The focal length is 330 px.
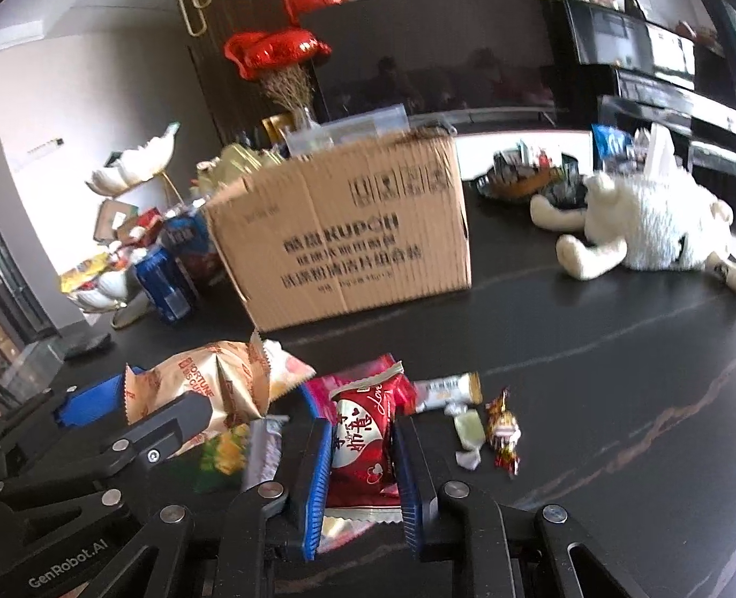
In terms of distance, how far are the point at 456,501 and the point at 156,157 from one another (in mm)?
661

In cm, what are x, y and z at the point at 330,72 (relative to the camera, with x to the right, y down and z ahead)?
(-17.3, -112.6, 133.7)

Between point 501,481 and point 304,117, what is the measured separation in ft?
5.48

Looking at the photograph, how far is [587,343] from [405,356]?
16.3 centimetres

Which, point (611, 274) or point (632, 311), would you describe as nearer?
point (632, 311)

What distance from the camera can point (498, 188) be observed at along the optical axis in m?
0.48

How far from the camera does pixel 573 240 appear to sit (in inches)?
11.53

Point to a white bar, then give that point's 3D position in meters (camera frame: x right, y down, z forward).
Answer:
(448,389), at (0.058, 0.065, 0.228)

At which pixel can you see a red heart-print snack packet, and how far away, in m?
(362, 436), 0.109 m

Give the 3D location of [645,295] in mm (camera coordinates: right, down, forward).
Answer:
(295, -15, 260)

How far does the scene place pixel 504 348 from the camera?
0.849ft

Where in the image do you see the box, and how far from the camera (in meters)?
[352,236], 0.284 meters

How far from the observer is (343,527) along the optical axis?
16.2cm

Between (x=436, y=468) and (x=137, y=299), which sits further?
(x=137, y=299)

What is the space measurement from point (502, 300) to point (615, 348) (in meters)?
0.12

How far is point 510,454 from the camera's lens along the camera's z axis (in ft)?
0.57

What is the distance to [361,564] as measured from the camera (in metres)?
0.15

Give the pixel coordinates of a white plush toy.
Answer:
(647, 231)

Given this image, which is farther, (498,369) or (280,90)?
(280,90)

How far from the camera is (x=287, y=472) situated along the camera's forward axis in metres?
0.08

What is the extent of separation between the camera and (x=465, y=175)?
134.1 cm
